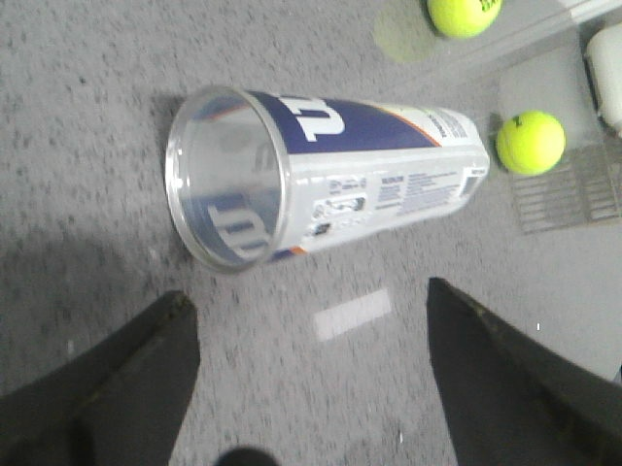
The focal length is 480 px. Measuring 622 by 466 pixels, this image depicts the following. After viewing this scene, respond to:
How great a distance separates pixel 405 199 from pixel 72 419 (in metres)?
0.19

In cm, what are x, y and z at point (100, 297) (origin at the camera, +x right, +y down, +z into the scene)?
(-8.0, 3.2, 18.4)

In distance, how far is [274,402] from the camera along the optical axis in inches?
9.31

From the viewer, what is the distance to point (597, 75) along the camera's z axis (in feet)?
3.08

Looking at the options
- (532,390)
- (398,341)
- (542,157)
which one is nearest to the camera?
(532,390)

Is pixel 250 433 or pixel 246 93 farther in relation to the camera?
pixel 250 433

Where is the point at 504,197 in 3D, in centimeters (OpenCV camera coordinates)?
(20.5, -1.7, 51.1)

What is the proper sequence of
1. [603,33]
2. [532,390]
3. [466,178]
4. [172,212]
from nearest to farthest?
[532,390], [172,212], [466,178], [603,33]

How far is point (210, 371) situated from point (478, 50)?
1.505 ft

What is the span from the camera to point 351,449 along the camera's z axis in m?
0.27

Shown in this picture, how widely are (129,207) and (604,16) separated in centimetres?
108.9

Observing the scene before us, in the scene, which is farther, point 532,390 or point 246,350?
point 246,350

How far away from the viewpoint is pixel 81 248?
182 millimetres

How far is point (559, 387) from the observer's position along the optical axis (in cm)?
6.7

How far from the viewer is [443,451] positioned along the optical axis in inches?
13.42

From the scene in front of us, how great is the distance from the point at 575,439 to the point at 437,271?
32.6cm

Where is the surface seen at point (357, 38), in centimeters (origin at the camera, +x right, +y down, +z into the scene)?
(3.3, -12.9, 35.3)

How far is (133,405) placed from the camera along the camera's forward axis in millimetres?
87

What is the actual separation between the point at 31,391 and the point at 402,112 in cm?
21.1

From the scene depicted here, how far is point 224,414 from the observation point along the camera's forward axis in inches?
8.46

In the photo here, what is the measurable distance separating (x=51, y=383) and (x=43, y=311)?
4.09 inches

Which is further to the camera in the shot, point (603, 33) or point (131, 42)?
point (603, 33)

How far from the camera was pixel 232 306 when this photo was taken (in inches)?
8.97
